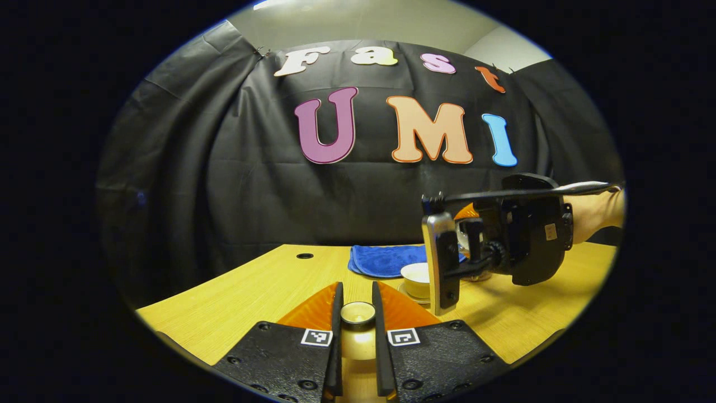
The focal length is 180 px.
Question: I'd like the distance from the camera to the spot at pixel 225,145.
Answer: The camera is 21.0 inches from the spot at pixel 225,145.

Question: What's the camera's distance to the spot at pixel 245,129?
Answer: Estimated at 22.6 inches.

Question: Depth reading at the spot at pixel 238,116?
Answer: Roughly 21.5 inches.

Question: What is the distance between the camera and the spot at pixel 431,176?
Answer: Approximately 23.7 inches.

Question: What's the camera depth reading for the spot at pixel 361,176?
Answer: 24.1 inches, roughly.

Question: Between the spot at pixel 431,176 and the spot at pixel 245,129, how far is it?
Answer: That's roughly 30.4 inches.

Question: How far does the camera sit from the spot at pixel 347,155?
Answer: Close to 23.9 inches.

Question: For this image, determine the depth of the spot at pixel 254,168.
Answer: Around 24.1 inches.

